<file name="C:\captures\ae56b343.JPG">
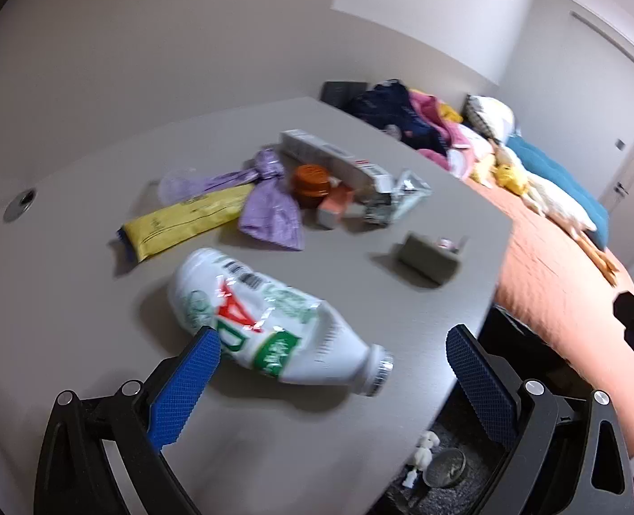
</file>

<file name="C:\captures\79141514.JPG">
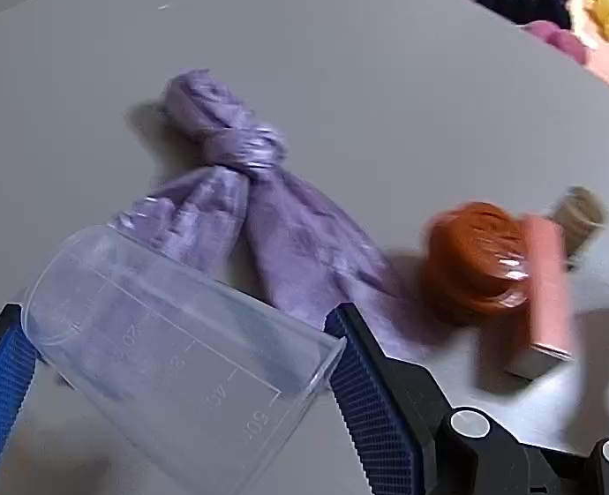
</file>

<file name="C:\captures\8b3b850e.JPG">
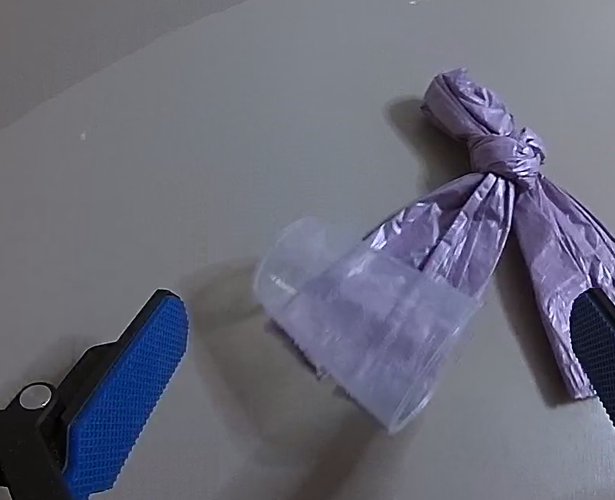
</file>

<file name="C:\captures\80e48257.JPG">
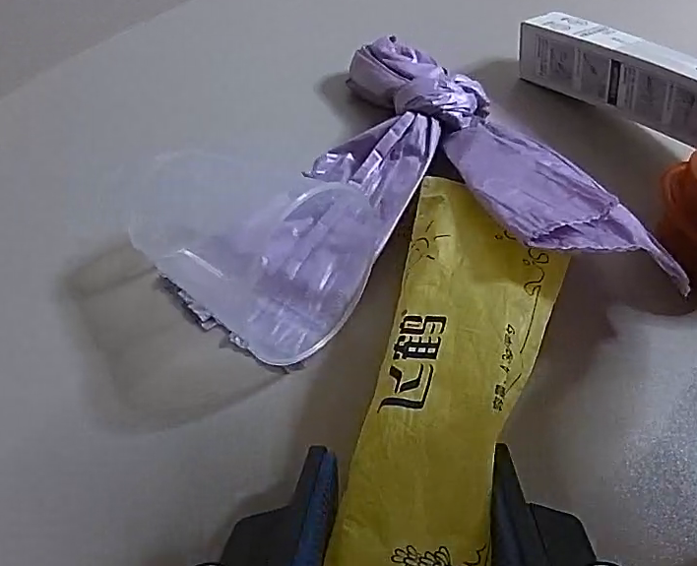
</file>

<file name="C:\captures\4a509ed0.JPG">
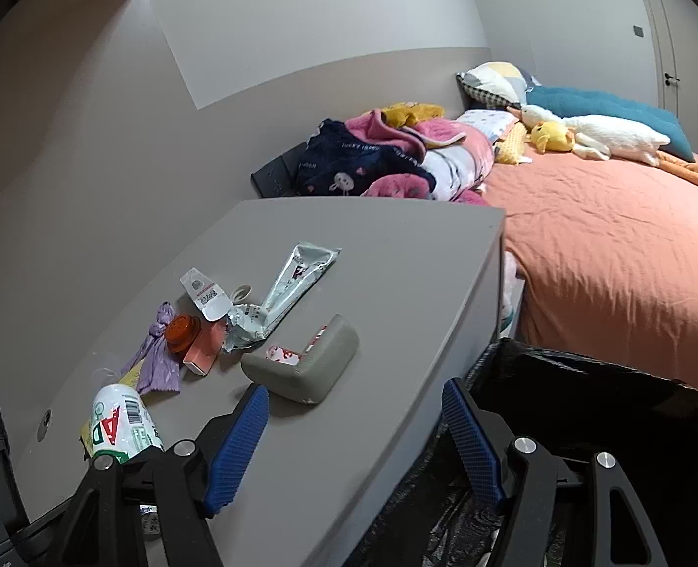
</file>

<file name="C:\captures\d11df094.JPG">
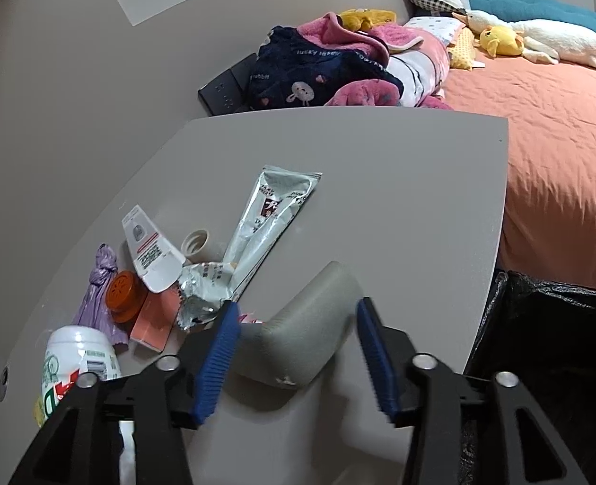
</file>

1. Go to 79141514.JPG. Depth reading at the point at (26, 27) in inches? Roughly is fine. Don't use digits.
Ten inches
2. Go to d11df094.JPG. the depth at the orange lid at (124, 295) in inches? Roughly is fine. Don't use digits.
Seven inches
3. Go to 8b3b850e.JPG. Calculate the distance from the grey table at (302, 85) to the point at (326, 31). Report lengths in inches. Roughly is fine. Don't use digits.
Two inches
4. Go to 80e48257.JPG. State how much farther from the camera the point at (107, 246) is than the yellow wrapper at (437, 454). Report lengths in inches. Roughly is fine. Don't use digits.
Three inches
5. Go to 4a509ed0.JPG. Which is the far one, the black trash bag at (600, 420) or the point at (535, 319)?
The point at (535, 319)
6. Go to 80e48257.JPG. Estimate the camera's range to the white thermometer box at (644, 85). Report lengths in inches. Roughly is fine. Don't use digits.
Eight inches
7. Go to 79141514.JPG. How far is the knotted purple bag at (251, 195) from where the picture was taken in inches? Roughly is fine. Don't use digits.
Eight inches
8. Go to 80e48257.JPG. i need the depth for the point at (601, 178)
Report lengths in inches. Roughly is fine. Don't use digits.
Eight inches
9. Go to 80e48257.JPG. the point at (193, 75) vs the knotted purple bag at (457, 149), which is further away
The point at (193, 75)
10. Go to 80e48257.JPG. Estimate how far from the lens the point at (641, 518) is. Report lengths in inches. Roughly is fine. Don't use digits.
Five inches
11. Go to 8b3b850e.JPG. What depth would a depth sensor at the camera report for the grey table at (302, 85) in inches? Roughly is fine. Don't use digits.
Eight inches
